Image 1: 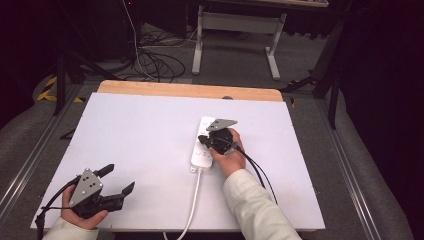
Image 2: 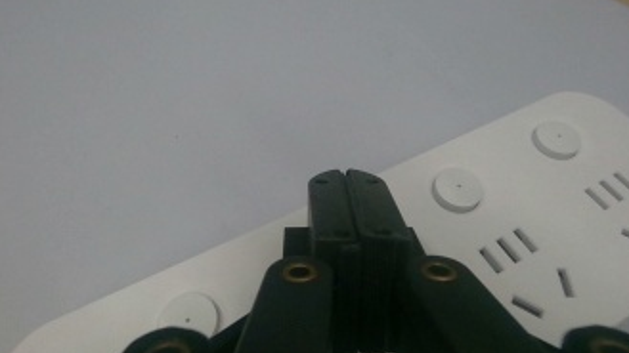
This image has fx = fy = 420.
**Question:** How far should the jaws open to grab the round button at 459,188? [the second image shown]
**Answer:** Roughly 1.5 cm.

